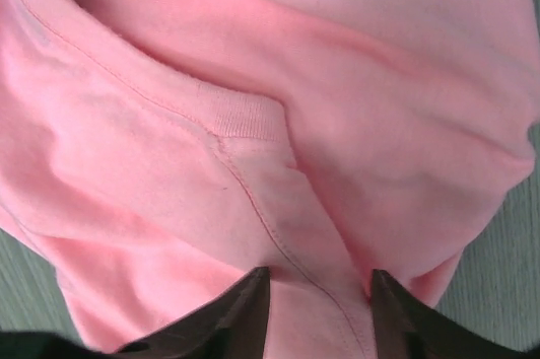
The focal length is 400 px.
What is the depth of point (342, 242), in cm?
14.8
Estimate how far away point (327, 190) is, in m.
0.146
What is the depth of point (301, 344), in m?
0.158
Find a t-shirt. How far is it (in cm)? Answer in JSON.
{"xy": [197, 136], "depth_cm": 13.4}
